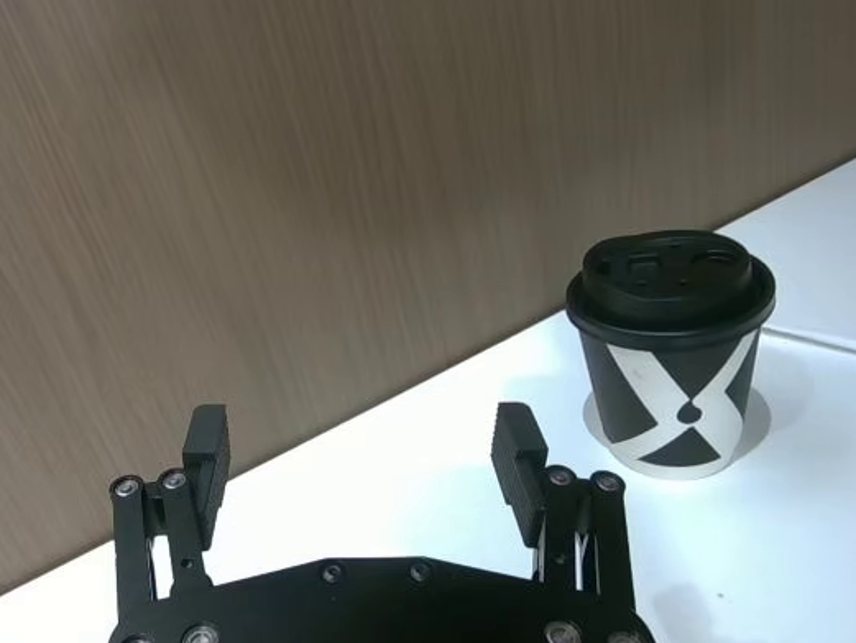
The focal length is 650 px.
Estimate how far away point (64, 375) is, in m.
0.36
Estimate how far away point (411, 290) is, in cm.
44.1
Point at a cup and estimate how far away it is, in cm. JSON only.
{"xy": [671, 306], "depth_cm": 27.8}
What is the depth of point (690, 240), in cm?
31.1
